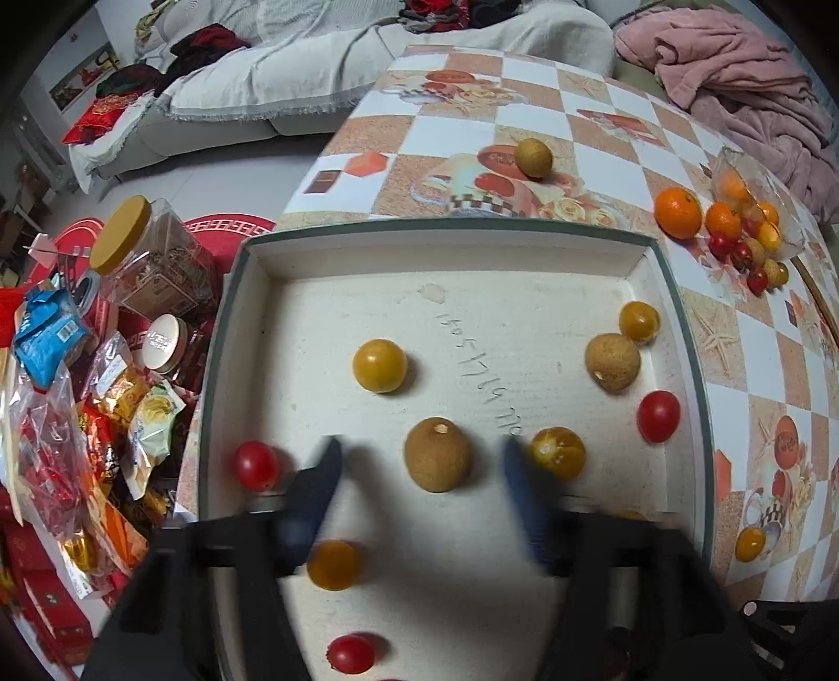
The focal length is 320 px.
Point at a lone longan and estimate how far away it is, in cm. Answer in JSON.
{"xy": [533, 157], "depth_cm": 17.1}
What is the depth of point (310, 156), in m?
0.988
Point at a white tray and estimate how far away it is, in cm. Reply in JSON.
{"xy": [681, 335], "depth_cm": 11.6}
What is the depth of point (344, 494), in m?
0.124
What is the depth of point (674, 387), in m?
0.122
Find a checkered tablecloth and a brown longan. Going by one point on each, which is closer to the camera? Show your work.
Checkered tablecloth: pixel (587, 131), depth ≈ 21.2 cm
Brown longan: pixel (436, 454), depth ≈ 10.8 cm
Compare the depths: 10.8 < 21.2
Closer: brown longan
